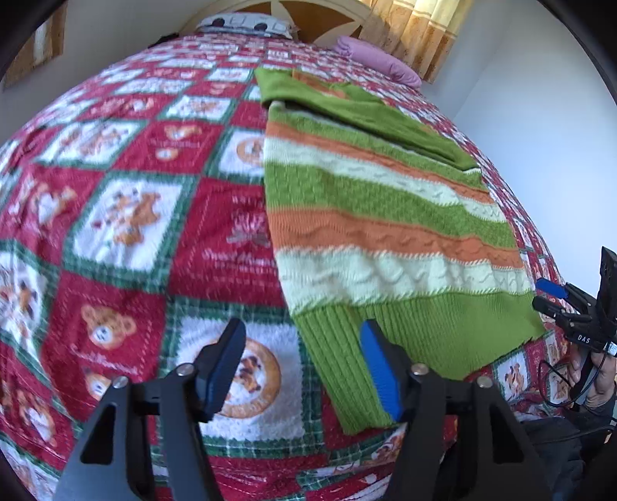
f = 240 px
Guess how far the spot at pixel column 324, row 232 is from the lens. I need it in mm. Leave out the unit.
145
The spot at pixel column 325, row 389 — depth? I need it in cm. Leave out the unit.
11.4
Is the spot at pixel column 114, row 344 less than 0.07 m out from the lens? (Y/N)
N
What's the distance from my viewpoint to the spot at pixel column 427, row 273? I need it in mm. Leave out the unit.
164
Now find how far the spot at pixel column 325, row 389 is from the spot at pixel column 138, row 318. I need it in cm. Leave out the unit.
11.2
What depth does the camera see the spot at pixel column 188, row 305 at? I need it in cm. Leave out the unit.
11.7
